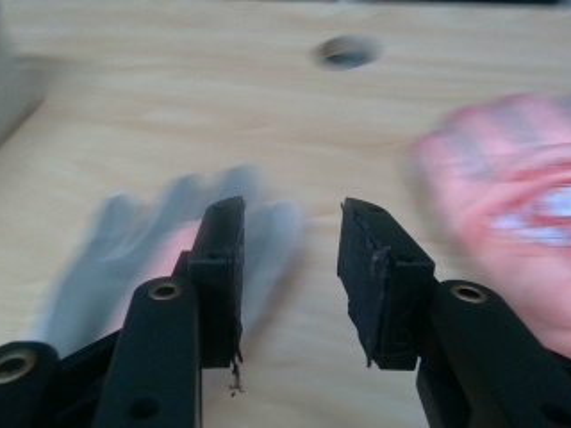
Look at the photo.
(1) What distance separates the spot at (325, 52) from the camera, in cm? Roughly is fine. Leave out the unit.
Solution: 33
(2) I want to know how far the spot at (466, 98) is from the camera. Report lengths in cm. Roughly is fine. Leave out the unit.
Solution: 28
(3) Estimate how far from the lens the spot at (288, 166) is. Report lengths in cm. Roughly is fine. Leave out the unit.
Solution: 26
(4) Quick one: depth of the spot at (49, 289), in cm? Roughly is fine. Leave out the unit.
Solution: 21
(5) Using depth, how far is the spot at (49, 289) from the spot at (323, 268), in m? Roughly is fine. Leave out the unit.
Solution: 0.16
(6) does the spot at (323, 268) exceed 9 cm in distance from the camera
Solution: Yes
